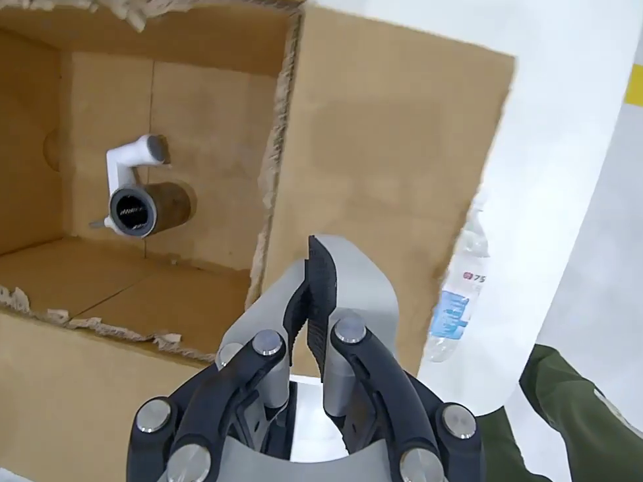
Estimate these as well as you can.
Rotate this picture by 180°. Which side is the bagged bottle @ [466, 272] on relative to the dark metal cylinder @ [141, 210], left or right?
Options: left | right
left
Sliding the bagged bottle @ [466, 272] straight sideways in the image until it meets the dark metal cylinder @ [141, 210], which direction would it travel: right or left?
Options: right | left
left
